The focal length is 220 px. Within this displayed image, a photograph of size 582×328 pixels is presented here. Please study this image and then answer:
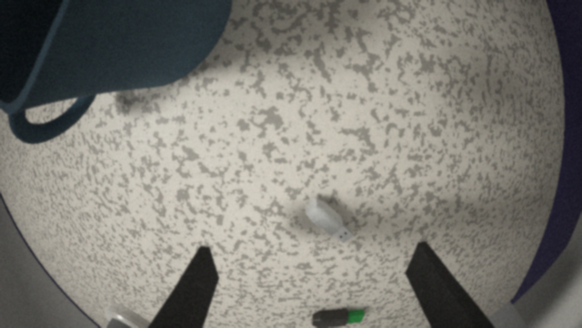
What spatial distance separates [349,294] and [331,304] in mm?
20

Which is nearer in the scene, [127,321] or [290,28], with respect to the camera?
[290,28]

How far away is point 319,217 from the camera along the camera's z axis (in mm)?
110

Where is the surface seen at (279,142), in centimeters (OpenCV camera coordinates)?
(-0.6, -1.1, 10.9)

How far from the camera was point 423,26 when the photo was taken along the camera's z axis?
0.086 m

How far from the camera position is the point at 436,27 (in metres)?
0.085

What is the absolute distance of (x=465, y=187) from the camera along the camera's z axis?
119mm

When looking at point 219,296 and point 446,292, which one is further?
point 219,296

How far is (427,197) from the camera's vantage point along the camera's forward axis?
0.398ft

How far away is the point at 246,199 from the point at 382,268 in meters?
0.115

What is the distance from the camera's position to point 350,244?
0.133 m

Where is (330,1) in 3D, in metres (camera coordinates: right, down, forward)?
(0.019, -0.079, 0.084)

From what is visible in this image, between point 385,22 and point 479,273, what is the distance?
277 millimetres

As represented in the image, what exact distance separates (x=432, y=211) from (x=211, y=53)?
167 millimetres

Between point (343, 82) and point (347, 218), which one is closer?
point (343, 82)

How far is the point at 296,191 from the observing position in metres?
0.119

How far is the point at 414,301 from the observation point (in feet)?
0.542
